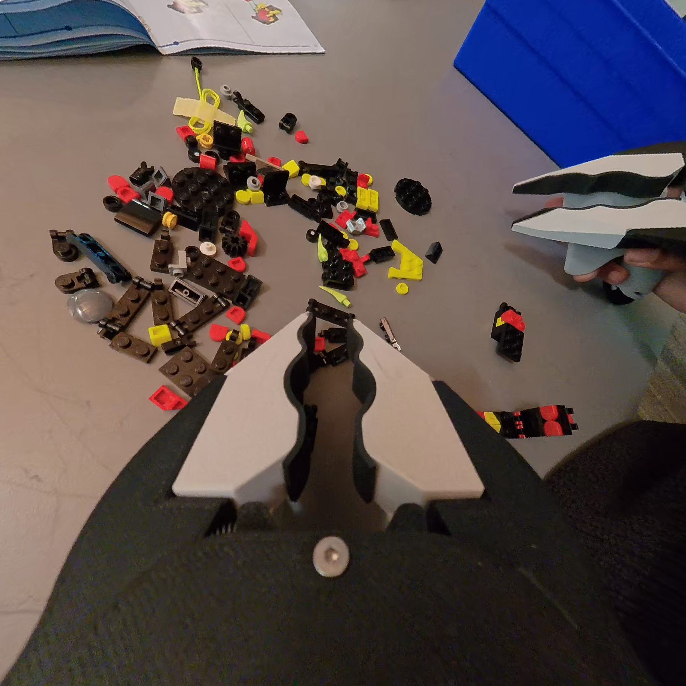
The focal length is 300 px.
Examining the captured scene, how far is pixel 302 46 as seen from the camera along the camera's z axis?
252 mm

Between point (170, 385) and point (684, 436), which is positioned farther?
point (684, 436)

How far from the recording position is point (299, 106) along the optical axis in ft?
0.75

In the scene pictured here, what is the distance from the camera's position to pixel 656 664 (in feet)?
0.42

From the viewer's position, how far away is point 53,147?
0.489 feet

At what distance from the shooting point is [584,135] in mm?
329

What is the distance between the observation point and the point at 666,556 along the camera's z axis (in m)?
0.16

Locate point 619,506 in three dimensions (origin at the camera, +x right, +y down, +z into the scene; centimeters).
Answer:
(16.9, 10.0, 18.7)

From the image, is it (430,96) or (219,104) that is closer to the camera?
(219,104)

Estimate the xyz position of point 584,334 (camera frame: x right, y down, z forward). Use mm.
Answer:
(208, -6, 268)

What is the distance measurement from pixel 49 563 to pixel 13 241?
12.9cm

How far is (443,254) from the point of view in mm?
233

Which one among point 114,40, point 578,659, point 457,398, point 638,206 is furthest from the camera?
point 638,206

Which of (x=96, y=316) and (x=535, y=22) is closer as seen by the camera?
(x=96, y=316)

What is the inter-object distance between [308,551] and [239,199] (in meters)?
0.18

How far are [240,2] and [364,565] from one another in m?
0.37

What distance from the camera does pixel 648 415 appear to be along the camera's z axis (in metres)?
1.49

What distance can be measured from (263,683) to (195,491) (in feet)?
0.12

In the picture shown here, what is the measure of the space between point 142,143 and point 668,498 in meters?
0.36

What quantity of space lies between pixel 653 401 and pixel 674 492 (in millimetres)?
1938

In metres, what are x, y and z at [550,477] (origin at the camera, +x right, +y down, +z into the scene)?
(0.135, 0.089, 0.199)

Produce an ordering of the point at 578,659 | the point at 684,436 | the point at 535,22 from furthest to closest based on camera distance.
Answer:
1. the point at 535,22
2. the point at 684,436
3. the point at 578,659

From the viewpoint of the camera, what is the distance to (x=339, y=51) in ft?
0.89
